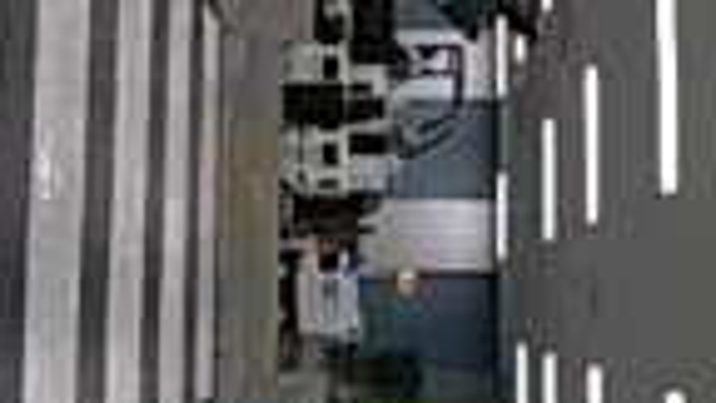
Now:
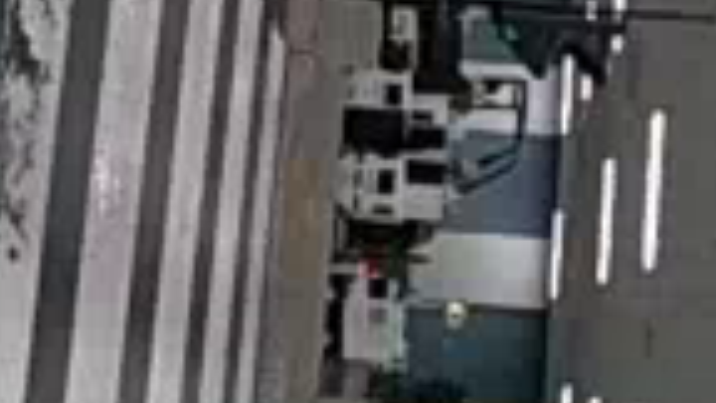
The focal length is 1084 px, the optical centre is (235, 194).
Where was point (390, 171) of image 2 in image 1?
[333, 144]
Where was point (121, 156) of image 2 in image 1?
[62, 145]
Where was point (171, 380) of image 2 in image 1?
[129, 368]
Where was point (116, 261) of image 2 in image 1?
[64, 251]
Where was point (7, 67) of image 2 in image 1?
out of view
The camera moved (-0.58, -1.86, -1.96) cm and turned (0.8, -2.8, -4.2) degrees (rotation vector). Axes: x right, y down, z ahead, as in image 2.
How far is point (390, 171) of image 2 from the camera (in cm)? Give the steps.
Match in image 1: (333, 144)
Lens distortion: small
With the camera's turn undone = (333, 144) rotated by (-0.8, 2.8, 4.2) degrees = (389, 168)
Parallax in y = 168 − 171 = -3 px, too small to triangulate
Estimated depth ≈ 918.8 cm
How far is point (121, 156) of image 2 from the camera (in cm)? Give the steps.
Match in image 1: (62, 145)
Lens distortion: small
With the camera's turn undone = (62, 145) rotated by (-0.8, 2.8, 4.2) degrees = (119, 150)
Parallax in y = 150 − 156 = -6 px, too small to triangulate
Estimated depth ≈ 351.6 cm
